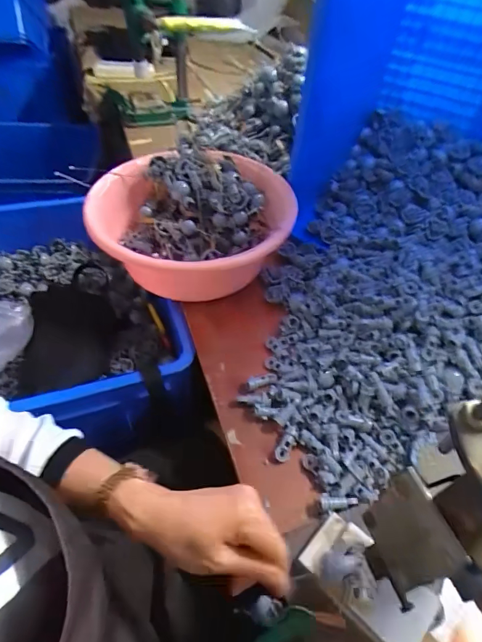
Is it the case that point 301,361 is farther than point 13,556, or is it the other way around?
point 301,361

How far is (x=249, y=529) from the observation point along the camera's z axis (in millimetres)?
291

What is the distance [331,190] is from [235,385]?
50.3 cm

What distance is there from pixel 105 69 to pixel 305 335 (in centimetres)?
210.5

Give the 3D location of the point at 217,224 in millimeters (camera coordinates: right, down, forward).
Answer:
(-42, -171, 696)

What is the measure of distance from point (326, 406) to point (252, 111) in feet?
2.806

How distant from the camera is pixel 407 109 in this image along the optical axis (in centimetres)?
87.1

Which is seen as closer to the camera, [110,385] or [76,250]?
[110,385]

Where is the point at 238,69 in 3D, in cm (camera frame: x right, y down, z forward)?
(-1.3, -119.8, 187.4)

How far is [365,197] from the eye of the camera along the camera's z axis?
0.808m

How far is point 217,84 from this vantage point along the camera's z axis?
6.141 ft

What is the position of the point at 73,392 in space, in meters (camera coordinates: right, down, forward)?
(-0.233, 0.099, 0.548)

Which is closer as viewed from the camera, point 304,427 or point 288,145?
point 304,427

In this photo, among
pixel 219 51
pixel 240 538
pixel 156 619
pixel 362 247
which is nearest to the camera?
pixel 240 538

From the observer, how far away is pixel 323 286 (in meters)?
0.621

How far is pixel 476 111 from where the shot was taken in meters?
0.849

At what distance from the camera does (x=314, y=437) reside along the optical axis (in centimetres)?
47.8

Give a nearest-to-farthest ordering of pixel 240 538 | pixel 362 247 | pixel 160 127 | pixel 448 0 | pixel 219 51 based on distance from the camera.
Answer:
pixel 240 538 → pixel 362 247 → pixel 448 0 → pixel 160 127 → pixel 219 51

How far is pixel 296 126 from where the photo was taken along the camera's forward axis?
95.4 cm

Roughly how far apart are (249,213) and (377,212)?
26.2cm

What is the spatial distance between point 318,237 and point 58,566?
64.7 centimetres

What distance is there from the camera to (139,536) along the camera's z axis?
30.5 cm

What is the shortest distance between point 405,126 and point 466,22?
206 millimetres
